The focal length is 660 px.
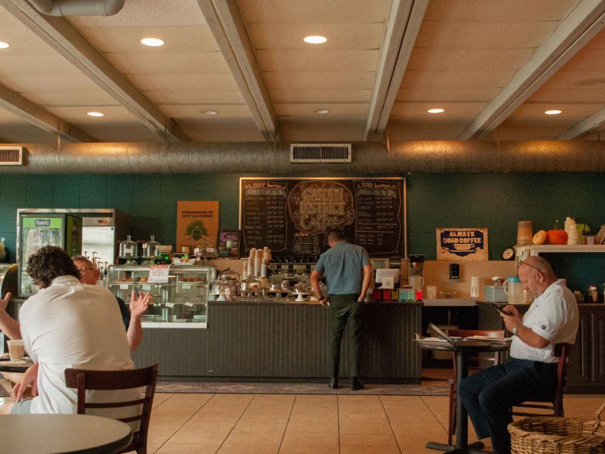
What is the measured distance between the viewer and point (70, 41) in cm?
501

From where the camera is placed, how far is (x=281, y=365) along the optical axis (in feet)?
23.8

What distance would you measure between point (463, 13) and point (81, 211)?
18.7ft

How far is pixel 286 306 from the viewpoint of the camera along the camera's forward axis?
23.8 ft

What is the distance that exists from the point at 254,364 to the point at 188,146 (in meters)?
2.70

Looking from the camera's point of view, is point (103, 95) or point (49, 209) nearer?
point (103, 95)

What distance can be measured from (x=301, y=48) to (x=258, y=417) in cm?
315

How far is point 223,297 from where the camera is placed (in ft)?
24.3

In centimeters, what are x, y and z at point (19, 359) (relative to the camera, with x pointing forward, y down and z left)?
(378, 75, 162)

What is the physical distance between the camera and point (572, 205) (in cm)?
881

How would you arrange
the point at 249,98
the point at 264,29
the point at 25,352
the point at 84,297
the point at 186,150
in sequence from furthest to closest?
1. the point at 186,150
2. the point at 249,98
3. the point at 264,29
4. the point at 25,352
5. the point at 84,297

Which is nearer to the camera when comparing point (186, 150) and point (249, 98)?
point (249, 98)

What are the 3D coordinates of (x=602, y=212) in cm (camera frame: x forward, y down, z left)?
(877, -19, -403)

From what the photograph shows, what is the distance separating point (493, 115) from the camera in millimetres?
7151

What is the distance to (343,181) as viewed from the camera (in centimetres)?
899

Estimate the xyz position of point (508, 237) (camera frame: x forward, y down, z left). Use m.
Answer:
(8.84, 0.14, -2.78)

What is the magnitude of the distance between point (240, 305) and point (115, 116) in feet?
9.19

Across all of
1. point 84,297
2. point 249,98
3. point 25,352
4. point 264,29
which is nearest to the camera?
point 84,297

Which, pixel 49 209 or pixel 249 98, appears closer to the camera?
pixel 249 98

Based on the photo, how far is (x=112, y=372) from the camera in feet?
9.30

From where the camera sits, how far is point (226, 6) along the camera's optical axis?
4.28 meters

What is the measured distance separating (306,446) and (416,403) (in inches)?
72.4

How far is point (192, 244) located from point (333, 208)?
6.53 feet
